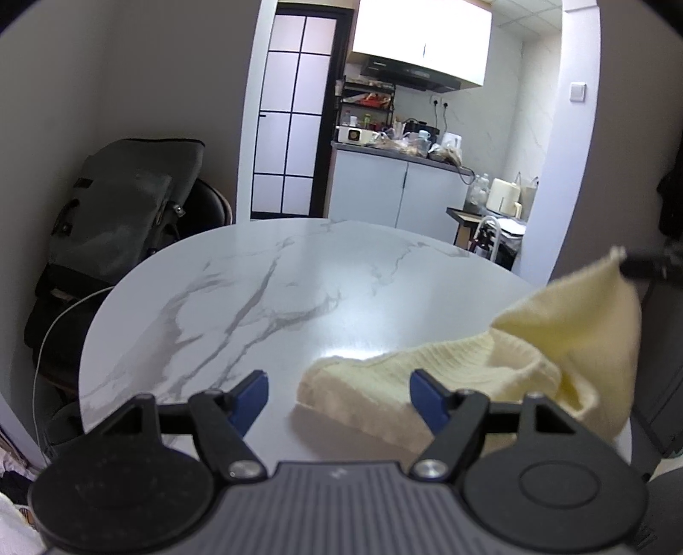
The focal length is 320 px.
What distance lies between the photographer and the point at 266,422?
0.175 m

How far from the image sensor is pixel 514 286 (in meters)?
0.427

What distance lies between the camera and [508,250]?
50.33 inches

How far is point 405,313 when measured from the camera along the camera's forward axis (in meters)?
0.310

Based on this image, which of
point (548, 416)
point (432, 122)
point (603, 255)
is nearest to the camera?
point (548, 416)

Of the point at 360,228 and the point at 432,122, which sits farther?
the point at 432,122

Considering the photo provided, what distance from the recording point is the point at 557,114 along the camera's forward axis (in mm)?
906

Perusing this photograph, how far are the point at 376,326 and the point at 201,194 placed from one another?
65.3 centimetres

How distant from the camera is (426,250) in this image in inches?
19.39

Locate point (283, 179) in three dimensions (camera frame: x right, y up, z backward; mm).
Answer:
(-459, 1021, -2472)

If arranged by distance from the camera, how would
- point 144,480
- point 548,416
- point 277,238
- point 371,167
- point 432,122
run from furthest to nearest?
point 432,122
point 371,167
point 277,238
point 548,416
point 144,480

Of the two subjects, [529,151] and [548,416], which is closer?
[548,416]

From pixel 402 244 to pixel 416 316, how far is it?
0.722 feet

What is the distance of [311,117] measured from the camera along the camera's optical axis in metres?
2.223

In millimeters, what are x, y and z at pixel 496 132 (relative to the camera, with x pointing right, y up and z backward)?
(1406, 1504, -2260)

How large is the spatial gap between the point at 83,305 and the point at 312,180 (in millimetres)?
2262

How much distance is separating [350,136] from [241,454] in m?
2.170

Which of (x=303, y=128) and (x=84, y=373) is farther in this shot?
(x=303, y=128)

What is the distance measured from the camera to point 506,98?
2.090 m

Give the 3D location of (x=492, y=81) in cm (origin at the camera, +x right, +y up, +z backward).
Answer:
(135.0, 192.9, -201.6)

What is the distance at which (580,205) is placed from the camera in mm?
886

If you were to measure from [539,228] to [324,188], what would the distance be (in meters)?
1.819

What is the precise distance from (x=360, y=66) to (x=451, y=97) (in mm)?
801
